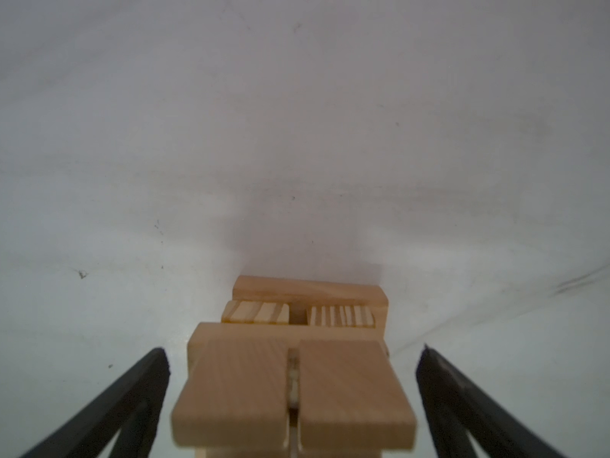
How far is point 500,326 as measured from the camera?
148 millimetres

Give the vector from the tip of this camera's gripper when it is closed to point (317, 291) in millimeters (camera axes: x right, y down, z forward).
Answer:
(12, -18, 32)

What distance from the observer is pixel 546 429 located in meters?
0.165

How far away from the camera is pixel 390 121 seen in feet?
0.398

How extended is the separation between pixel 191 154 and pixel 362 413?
0.117 metres

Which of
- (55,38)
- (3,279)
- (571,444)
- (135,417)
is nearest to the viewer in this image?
(135,417)

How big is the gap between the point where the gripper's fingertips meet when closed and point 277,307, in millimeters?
27

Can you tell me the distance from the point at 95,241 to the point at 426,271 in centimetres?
17.3

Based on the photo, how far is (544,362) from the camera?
154 millimetres

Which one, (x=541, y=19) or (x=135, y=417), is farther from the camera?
(x=541, y=19)

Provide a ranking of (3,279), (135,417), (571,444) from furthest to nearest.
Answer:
(571,444) → (3,279) → (135,417)

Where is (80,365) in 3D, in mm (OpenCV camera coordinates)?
(-128, 73, 143)

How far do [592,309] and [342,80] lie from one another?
0.572 feet

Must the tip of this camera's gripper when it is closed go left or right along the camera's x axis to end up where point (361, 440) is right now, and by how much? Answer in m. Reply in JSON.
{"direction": "right", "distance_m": 0.020}

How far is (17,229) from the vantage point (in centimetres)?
12.4

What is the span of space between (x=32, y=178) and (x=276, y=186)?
0.121m

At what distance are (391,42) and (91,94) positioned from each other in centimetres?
14.0

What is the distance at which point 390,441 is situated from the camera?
6.9cm

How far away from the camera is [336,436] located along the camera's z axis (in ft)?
0.223

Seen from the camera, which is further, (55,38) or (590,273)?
(590,273)

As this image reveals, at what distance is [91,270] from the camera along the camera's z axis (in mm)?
131

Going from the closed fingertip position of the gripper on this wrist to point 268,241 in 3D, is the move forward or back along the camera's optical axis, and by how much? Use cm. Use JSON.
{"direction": "forward", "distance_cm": 3.5}

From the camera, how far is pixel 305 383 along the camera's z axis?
0.250ft

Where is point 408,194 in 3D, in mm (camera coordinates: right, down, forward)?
(51, -16, 129)

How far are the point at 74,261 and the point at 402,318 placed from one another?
0.581 ft

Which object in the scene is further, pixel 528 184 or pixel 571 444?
pixel 571 444

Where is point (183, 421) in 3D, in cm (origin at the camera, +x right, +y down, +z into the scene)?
(-3.1, 4.5, 6.5)
